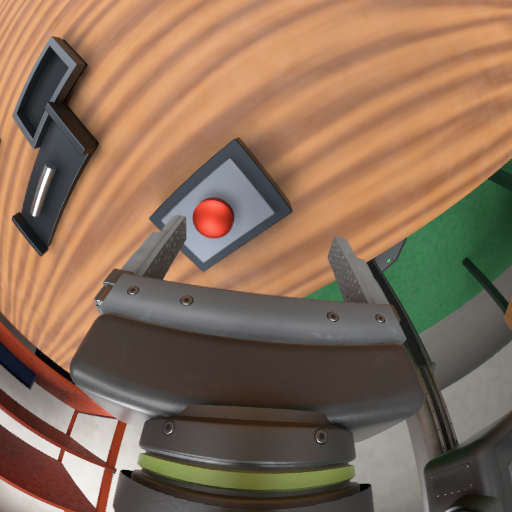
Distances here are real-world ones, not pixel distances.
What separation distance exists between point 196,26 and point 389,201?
32.7cm

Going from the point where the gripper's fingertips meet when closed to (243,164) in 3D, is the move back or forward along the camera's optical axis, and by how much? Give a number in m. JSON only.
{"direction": "forward", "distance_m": 0.045}

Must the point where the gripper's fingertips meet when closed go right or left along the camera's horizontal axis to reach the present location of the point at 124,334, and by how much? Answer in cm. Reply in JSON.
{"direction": "left", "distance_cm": 4.1}

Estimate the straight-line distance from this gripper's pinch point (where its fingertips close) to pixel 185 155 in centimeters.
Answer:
15.4

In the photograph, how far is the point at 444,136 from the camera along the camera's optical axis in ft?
0.635

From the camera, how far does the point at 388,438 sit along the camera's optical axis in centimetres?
348.8

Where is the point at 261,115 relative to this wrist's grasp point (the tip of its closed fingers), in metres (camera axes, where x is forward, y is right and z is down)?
(0.046, 0.003, -0.140)

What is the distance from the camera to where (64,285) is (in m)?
0.372

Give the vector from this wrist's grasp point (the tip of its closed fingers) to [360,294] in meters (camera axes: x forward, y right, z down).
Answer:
(-0.054, 0.054, 0.035)

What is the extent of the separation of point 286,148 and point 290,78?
0.084 metres

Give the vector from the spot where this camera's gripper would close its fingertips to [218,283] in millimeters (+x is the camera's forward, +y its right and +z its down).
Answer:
(178, -61, 57)

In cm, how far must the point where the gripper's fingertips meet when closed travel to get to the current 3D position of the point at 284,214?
8.5

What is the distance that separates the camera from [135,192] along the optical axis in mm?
261

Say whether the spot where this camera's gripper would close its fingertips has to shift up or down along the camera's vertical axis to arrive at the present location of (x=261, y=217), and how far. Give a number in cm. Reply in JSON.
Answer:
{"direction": "up", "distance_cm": 2.7}

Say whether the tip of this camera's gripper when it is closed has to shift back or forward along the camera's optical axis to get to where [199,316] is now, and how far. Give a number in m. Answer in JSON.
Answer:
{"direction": "back", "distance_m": 0.097}

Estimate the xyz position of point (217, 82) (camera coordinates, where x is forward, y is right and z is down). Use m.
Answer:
(0.188, -0.042, -0.190)

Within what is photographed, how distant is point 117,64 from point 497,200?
2341 millimetres

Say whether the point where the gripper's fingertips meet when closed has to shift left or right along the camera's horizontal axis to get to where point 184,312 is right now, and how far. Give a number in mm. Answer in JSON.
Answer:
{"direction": "left", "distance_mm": 25}

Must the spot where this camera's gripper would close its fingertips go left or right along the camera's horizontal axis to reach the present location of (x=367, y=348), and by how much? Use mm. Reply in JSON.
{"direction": "right", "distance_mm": 33}

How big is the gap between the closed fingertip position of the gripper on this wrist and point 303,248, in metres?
0.152
